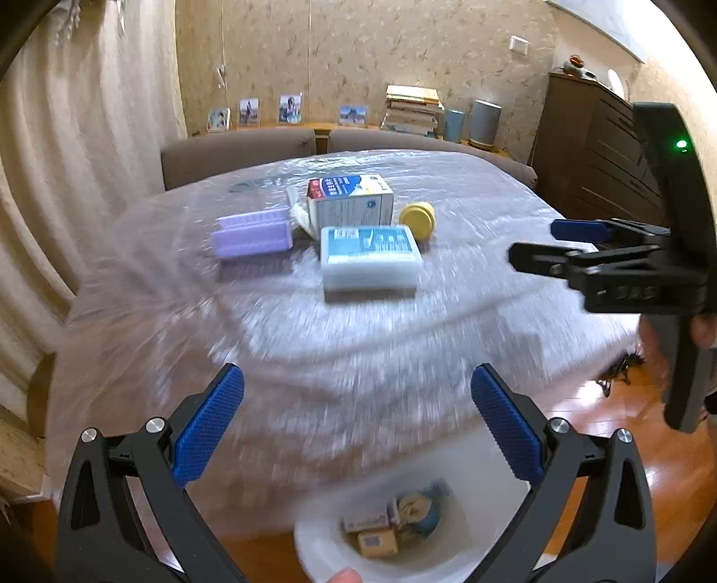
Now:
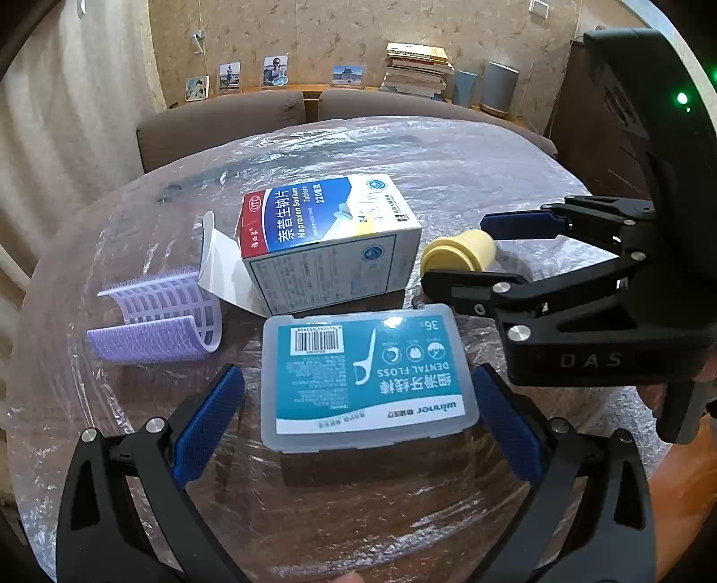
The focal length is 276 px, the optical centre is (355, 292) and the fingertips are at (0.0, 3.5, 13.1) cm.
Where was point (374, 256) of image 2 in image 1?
[372, 206]
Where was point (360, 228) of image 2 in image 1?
[365, 192]
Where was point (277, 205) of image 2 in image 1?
[327, 183]
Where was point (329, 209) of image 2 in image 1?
[351, 185]
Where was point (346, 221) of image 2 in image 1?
[359, 189]
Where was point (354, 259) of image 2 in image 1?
[363, 206]
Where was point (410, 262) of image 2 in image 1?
[389, 213]
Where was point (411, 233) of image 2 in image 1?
[388, 196]
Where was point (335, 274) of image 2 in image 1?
[354, 214]
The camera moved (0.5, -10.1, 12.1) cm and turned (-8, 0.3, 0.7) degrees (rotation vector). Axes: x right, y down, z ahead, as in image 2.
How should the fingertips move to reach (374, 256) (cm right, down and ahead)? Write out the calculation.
In image 1: (372, 206)
Lens distortion: small
With the camera's turn undone = (372, 206) rotated by (8, -0.3, -0.7) degrees = (370, 161)
Disparity in y = 161 − 256 = -95 px
Pixels from centre = 161 − 292 = -131 px
Depth = (focal length × move down − pixels from centre × move ahead) ÷ disparity = (276 × (-10.1) − (-131) × 12.1) ÷ (-95) = (-2787.6 − (-1585.1)) ÷ (-95) = -1202.5 ÷ (-95) = 12.7 cm
Right of the camera = (x − centre x) × depth ÷ focal length = (374 − 355) × 12.7 ÷ 276 = 0.9 cm
Down from the camera = (y − centre y) × depth ÷ focal length = (256 − 292) × 12.7 ÷ 276 = -1.7 cm
Offset = (right, down, depth) − fingertips = (0.9, -1.7, 12.7) − (0.0, 3.5, 13.1) = (0.9, -5.2, -0.4) cm
Is that point where the fingertips would close? no
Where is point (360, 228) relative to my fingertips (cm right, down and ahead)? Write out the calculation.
In image 1: (365, 192)
Lens distortion: too large to triangulate
Estimated depth ≈ 11.1 cm
Right of the camera = (x − centre x) × depth ÷ focal length = (360 − 355) × 11.1 ÷ 276 = 0.2 cm
Down from the camera = (y − centre y) × depth ÷ focal length = (228 − 292) × 11.1 ÷ 276 = -2.6 cm
Offset = (right, down, depth) − fingertips = (0.2, -2.6, 11.1) − (0.0, 3.5, 13.1) = (0.2, -6.1, -2.0) cm
Is that point where the fingertips would close? no
